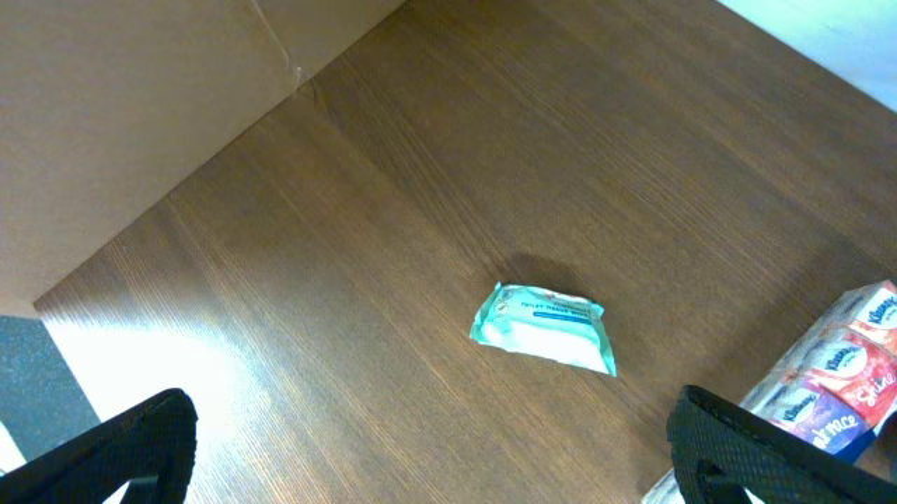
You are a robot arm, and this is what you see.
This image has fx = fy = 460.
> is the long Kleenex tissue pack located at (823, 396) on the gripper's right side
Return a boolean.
True
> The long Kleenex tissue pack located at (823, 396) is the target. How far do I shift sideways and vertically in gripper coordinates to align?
28.3 centimetres to the right, 17.5 centimetres down
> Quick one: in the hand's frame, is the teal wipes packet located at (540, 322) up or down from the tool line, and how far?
15.3 centimetres down
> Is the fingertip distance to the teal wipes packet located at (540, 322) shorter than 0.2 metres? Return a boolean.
False
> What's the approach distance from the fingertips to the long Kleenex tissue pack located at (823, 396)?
18.8 centimetres
